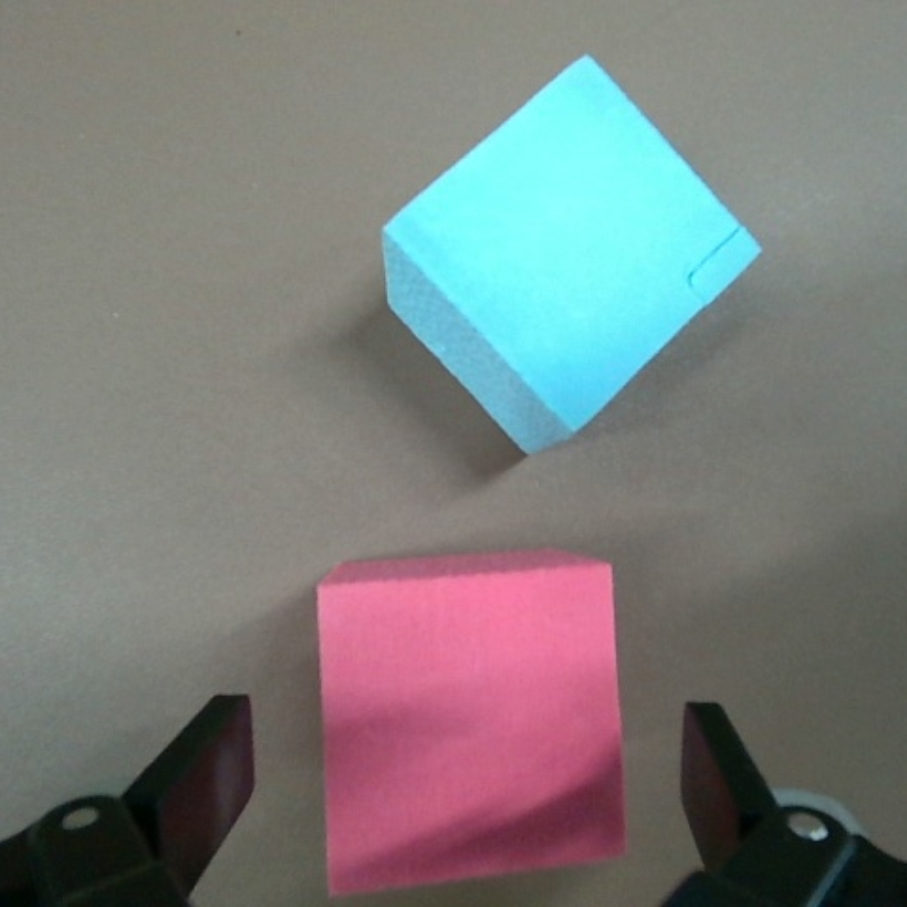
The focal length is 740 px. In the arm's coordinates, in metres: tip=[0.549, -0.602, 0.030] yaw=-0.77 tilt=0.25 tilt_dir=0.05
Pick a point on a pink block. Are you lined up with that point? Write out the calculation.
Pink block: pixel (467, 666)
Spot straight below the gripper: (468, 738)
Offset right in the image ≈ -0.002 m
Offset up in the image ≈ 0.021 m
Image right, in the arm's axes = (cos(yaw), sin(yaw)) = (cos(-0.77), sin(-0.77)) = (0.718, -0.696)
Image up, in the arm's axes = (-sin(yaw), cos(yaw)) = (0.696, 0.718)
Move = offset right × image right + offset up × image up = -0.002 × (0.718, -0.696) + 0.021 × (0.696, 0.718) = (0.013, 0.016) m
Goal = tip + move = (0.549, -0.602) + (0.013, 0.016) = (0.562, -0.586) m
Length of the move = √(0.013² + 0.016²) = 0.021 m
Lined up (within 0.02 m)? 0.021 ≥ 0.02, so no
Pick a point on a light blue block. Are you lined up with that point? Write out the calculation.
Light blue block: pixel (560, 254)
Spot straight below the gripper: (468, 738)
Offset right in the image ≈ 0.018 m
Offset up in the image ≈ 0.104 m
Image right, in the arm's axes = (cos(yaw), sin(yaw)) = (cos(-0.77), sin(-0.77)) = (0.718, -0.696)
Image up, in the arm's axes = (-sin(yaw), cos(yaw)) = (0.696, 0.718)
Move = offset right × image right + offset up × image up = 0.018 × (0.718, -0.696) + 0.104 × (0.696, 0.718) = (0.085, 0.062) m
Goal = tip + move = (0.549, -0.602) + (0.085, 0.062) = (0.634, -0.540) m
Length of the move = √(0.085² + 0.062²) = 0.105 m
Lined up (within 0.02 m)? 0.105 ≥ 0.02, so no
